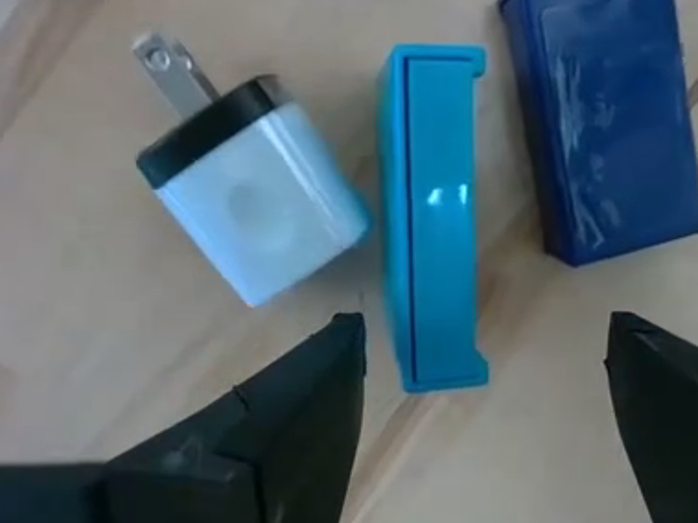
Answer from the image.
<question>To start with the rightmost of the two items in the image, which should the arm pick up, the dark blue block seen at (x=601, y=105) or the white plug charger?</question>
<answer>The dark blue block</answer>
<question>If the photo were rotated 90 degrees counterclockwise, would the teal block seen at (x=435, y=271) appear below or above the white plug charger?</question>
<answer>Above</answer>
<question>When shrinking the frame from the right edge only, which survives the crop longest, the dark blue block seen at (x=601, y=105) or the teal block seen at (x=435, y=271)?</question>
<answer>The teal block</answer>
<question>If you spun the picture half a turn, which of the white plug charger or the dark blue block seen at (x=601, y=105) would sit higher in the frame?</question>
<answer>The white plug charger</answer>
